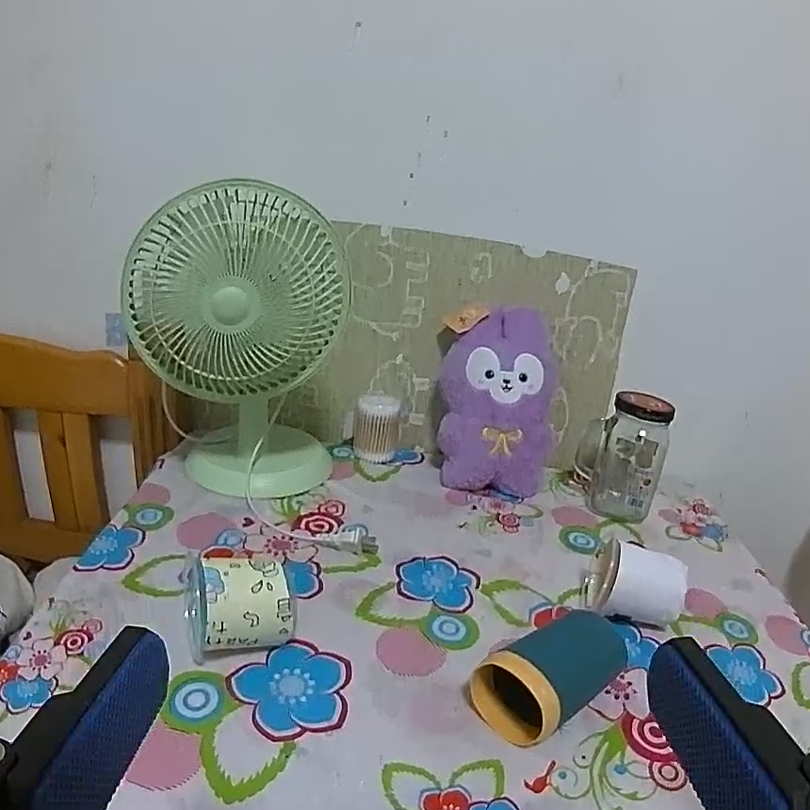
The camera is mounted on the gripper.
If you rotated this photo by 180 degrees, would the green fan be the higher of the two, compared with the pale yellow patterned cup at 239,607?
No
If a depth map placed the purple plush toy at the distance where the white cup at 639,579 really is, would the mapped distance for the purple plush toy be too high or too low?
Too low
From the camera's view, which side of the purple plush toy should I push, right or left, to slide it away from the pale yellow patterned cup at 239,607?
Left
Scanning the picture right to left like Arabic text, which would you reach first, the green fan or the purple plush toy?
The purple plush toy
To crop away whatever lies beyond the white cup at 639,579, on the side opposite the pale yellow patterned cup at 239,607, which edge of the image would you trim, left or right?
Right
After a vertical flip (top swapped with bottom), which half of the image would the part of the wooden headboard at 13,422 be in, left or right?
Left
